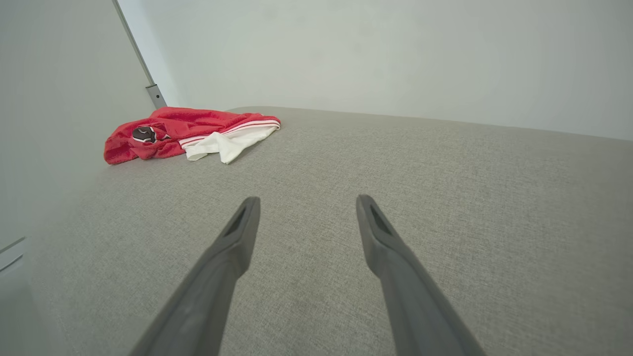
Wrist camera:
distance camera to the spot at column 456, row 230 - 18.5 centimeters.
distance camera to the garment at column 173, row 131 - 38.0 centimeters.
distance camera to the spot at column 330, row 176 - 26.3 centimeters.
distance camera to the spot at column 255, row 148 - 35.0 centimeters.
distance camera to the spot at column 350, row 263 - 18.1 centimeters.
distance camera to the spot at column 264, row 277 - 18.7 centimeters.
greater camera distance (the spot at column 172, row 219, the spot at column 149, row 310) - The spot at column 172, row 219.
